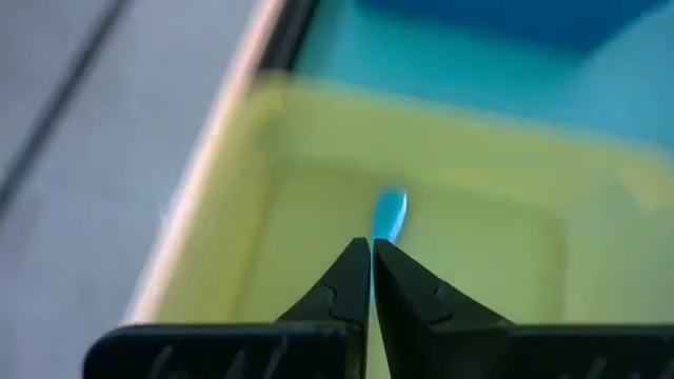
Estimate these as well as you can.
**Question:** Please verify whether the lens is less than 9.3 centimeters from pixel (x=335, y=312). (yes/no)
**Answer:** yes

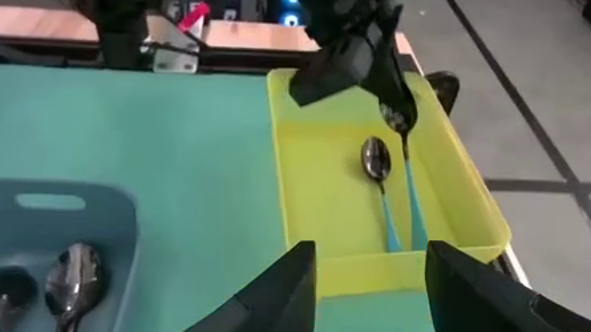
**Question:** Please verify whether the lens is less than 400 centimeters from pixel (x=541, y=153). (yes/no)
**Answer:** yes

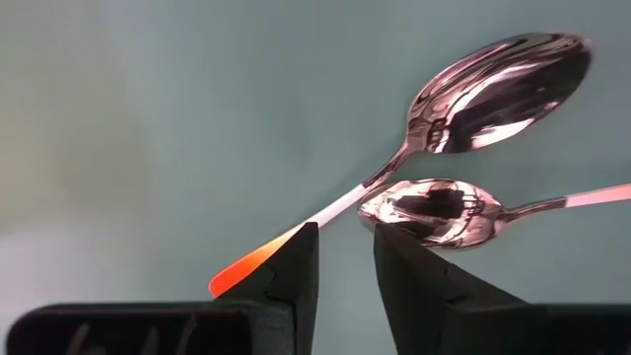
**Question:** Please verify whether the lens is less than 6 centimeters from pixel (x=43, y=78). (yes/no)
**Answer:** no

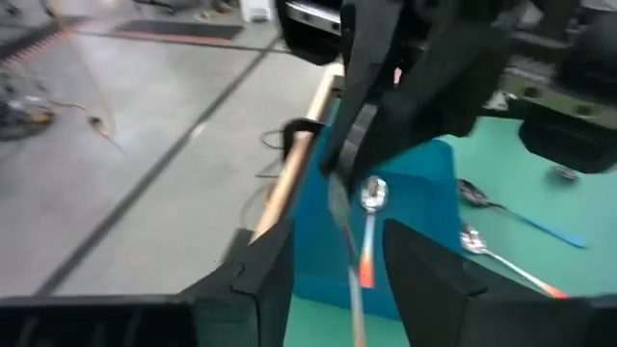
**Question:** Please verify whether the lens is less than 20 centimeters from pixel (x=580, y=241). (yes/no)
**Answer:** no

